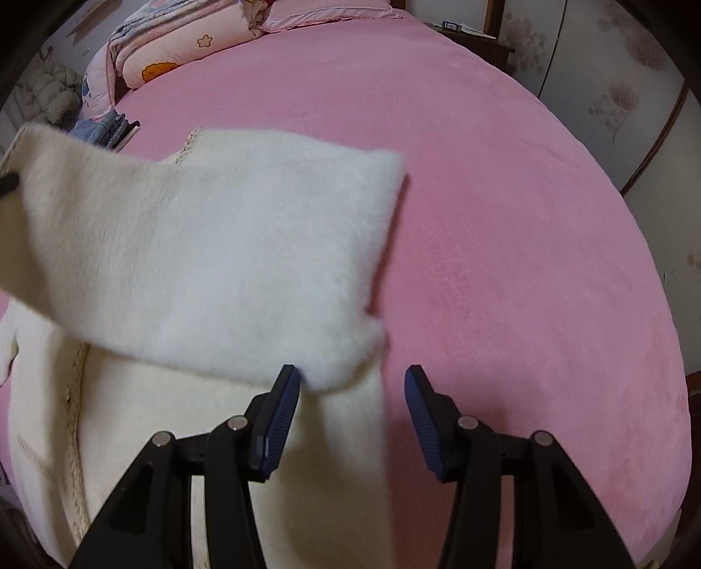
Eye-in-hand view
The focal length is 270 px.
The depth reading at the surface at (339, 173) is 20.1 centimeters.
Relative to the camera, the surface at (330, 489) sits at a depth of 11.3 centimeters.
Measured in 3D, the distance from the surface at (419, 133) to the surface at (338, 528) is 34.1 centimeters.
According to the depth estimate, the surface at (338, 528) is 10.3 centimeters from the camera.
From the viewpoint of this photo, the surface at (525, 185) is 20.7 centimeters away.
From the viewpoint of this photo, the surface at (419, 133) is 24.3 centimeters away.
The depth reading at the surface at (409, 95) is 29.0 centimeters.
